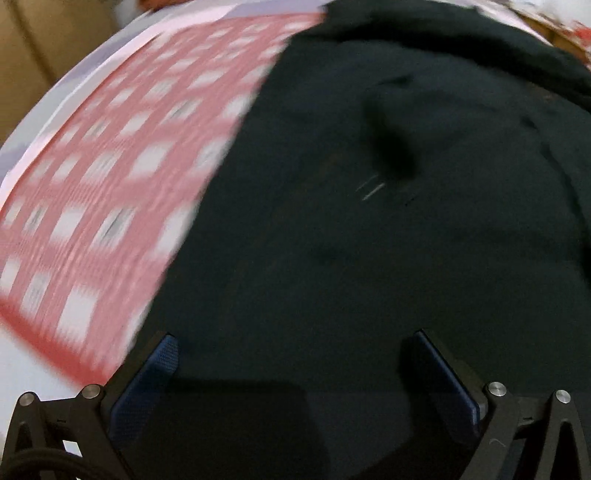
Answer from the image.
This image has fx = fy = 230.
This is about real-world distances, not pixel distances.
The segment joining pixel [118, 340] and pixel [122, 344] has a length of 0.004m.
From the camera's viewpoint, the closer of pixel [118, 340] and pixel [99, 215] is pixel [118, 340].
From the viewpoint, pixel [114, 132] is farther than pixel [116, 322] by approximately 0.087m.
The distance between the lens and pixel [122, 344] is 0.107m.
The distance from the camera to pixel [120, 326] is 0.112m.
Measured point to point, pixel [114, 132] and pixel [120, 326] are 0.237m apart.
